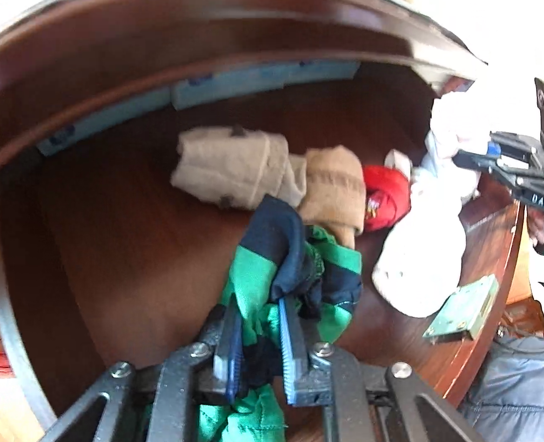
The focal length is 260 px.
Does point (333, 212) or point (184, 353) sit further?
point (333, 212)

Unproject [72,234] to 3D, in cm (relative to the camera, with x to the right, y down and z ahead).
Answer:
(-14.1, 0.7, 13.9)

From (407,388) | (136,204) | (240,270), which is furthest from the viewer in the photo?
(136,204)

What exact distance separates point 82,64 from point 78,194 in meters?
0.137

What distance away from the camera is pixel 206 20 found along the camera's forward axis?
0.068 metres

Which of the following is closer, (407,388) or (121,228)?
(407,388)

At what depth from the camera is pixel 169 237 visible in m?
0.161

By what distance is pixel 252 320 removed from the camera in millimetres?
92

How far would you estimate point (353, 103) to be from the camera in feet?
0.996

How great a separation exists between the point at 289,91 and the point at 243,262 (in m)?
0.246

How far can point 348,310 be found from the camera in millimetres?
117

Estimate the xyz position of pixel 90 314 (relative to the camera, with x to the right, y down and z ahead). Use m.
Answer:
(-0.114, 0.058, 0.122)

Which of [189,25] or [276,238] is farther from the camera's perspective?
[276,238]

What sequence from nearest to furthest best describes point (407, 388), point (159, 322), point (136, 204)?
point (407, 388) < point (159, 322) < point (136, 204)

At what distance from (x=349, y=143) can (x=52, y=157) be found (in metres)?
0.294

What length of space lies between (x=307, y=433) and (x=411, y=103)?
382 mm

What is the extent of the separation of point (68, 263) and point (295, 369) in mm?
160

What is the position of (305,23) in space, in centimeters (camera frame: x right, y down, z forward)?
(1.6, -9.2, 9.1)

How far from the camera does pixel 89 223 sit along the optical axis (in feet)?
0.483

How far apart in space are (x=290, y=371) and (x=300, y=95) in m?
0.288

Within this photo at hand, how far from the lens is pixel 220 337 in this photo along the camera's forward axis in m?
0.076

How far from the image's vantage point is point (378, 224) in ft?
0.632

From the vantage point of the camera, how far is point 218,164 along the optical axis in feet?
0.479
